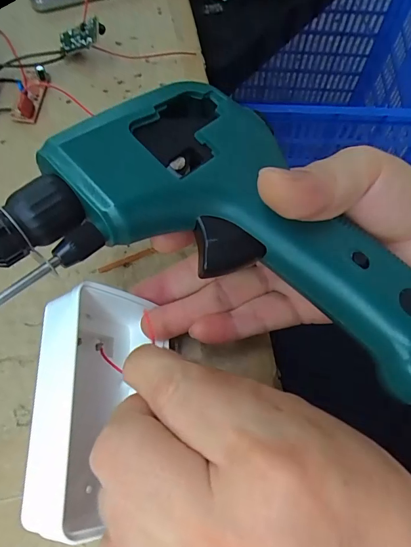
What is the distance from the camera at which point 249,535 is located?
0.290 ft

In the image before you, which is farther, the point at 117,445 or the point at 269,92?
the point at 269,92

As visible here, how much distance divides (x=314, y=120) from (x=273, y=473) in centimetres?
79.8

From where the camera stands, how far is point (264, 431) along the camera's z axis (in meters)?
0.098

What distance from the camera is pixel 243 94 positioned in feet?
4.394

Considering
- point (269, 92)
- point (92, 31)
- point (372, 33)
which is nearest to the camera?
point (92, 31)

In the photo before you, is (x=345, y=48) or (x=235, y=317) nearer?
(x=235, y=317)

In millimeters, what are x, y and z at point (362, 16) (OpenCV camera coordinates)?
(434, -711, 1062)

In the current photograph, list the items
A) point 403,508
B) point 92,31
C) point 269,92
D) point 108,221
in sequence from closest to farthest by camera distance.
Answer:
1. point 403,508
2. point 108,221
3. point 92,31
4. point 269,92

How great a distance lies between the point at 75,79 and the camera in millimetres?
272

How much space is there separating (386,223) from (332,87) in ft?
4.418

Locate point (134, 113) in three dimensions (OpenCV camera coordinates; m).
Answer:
(-0.029, -0.065, 0.155)

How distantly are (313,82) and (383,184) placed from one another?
1.334 meters

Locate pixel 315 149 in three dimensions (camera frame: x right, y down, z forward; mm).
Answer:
(242, -272, 847)

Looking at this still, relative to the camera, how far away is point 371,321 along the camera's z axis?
15.1cm

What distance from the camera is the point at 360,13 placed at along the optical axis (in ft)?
3.459

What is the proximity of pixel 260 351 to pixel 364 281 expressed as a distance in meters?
0.068

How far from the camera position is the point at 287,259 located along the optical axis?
0.159 metres

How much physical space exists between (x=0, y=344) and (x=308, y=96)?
1.362 metres

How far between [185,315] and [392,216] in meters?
0.099

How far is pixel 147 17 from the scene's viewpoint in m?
0.300

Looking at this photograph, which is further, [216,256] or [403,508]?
[216,256]

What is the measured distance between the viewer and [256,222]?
6.31 inches
